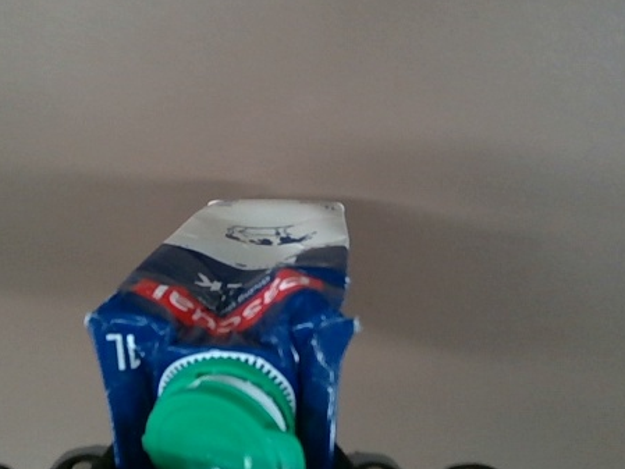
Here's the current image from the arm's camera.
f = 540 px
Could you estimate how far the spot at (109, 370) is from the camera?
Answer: 0.116 metres
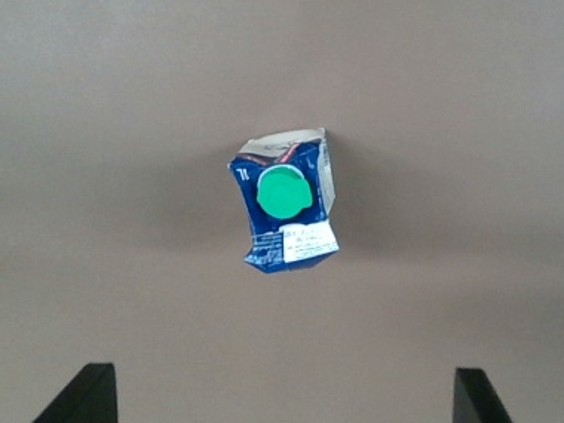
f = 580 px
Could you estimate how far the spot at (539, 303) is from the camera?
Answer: 0.564 metres
